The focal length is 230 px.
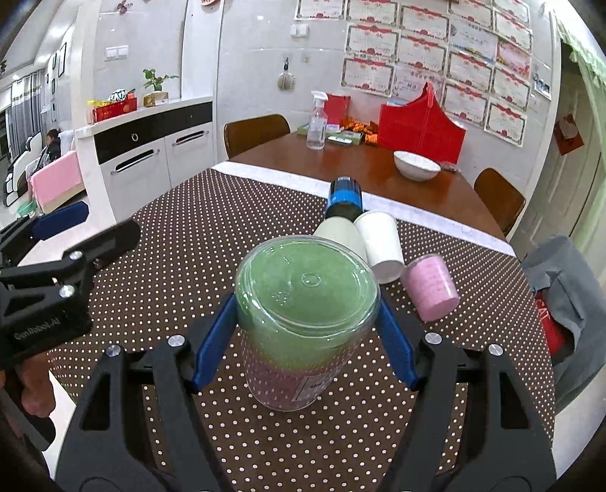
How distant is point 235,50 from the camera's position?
1.08 meters

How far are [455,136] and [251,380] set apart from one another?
3.702ft

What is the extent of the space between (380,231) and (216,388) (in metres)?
0.28

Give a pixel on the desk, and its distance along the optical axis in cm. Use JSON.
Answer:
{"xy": [182, 235], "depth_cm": 34.8}

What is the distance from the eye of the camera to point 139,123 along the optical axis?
85.4 centimetres

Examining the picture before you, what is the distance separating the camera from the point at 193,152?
131.8 centimetres

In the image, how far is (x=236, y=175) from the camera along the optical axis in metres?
0.55

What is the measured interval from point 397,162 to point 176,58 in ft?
5.42

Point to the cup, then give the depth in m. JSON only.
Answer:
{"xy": [307, 314], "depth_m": 0.088}

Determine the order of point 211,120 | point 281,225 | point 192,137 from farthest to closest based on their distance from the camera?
point 211,120 → point 192,137 → point 281,225

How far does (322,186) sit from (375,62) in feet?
3.00

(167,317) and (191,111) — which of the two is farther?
(191,111)

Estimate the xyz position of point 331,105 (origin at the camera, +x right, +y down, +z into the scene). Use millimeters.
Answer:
(129, -628, 1013)

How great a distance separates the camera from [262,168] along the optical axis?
597 millimetres

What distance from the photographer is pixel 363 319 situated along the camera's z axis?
89 millimetres

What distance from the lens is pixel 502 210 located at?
0.66 meters

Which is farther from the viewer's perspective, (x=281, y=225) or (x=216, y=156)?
(x=216, y=156)

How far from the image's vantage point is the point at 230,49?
1.08m

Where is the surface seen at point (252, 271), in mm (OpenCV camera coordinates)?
(-23, 17, 103)
